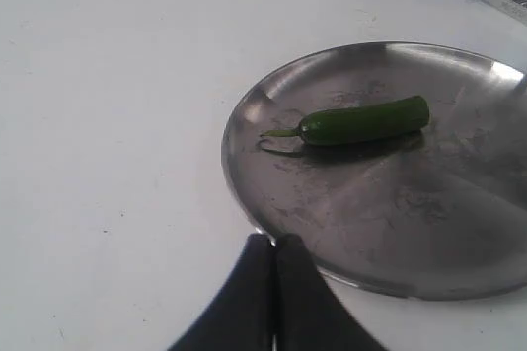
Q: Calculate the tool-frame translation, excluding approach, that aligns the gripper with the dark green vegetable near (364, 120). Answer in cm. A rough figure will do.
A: You'd move 7 centimeters right and 4 centimeters down.
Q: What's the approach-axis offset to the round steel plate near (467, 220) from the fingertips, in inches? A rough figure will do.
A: The round steel plate near (467, 220): 7 inches.
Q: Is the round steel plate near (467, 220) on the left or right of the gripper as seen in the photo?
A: Right, judging by the image.
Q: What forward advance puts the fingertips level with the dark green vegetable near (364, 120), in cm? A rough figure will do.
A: I'd say 24 centimeters.
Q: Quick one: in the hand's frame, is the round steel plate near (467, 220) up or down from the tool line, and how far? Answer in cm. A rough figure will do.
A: It's 8 centimeters down.
